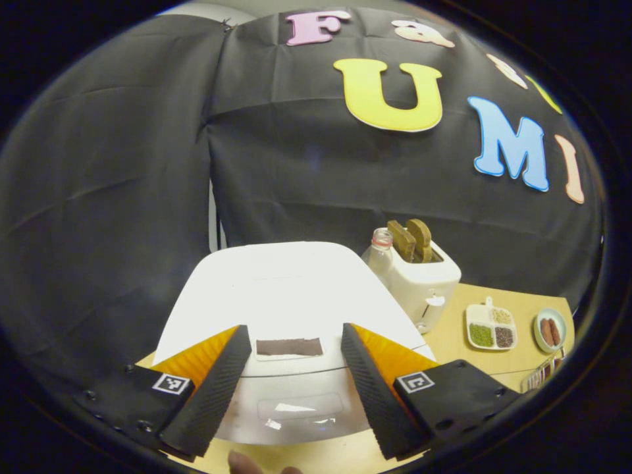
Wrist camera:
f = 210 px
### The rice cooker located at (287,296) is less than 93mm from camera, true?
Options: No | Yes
No

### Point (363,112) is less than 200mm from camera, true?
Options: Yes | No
No

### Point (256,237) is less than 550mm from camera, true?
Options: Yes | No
No

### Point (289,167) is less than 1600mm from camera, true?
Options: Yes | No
Yes

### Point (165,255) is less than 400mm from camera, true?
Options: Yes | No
No

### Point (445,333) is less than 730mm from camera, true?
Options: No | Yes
Yes

